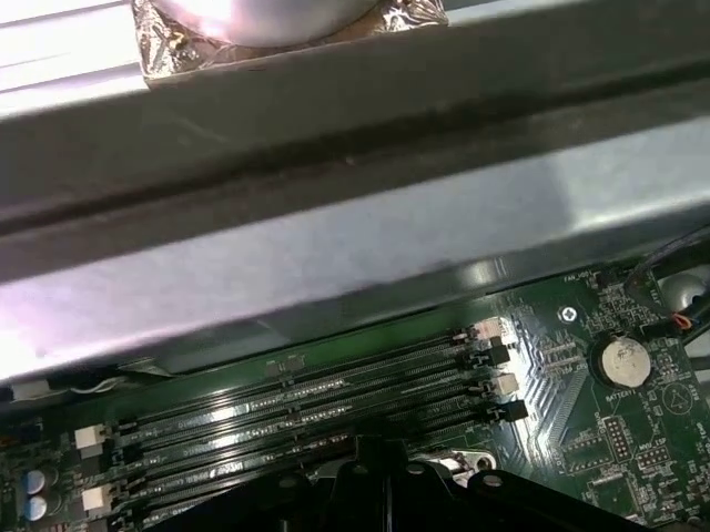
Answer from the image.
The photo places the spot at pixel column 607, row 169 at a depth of 34 millimetres.
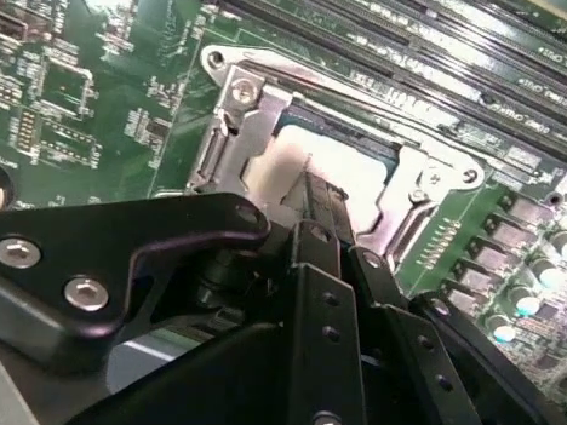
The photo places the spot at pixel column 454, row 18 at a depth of 147 millimetres.
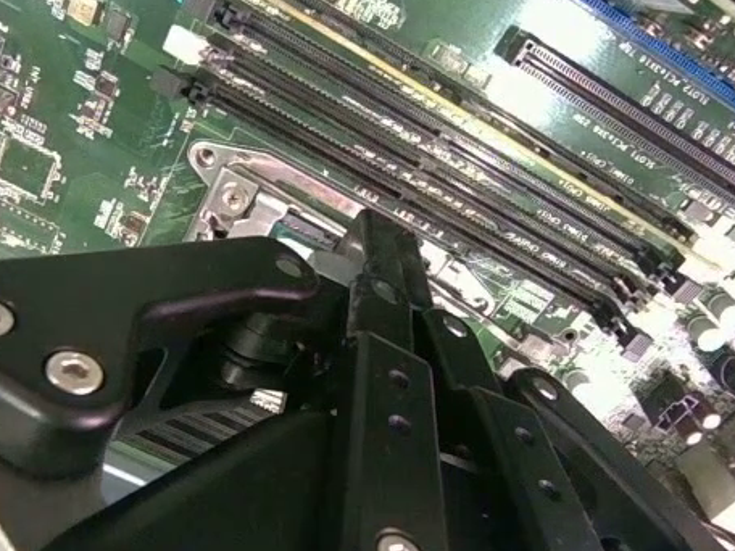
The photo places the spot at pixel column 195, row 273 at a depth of 96 millimetres.
